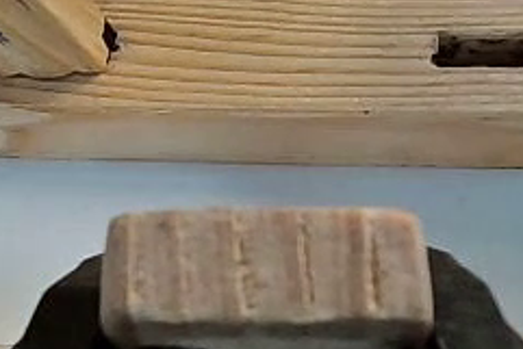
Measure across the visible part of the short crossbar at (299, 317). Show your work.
Actual span ≈ 3.3 cm
Opposite edges: (103, 323), (432, 314)
Apparent span = √((432 - 103)² + (323 - 314)²) = 329 px
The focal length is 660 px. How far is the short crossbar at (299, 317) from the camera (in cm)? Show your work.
Depth = focal length · actual span / apparent span = 660 · 3.3 / 329 = 6.6 cm
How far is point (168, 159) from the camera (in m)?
0.196
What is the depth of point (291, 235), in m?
0.066
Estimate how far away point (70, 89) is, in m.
0.187
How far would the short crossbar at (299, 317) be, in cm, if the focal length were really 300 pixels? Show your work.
Depth = focal length · actual span / apparent span = 300 · 3.3 / 329 = 3.0 cm
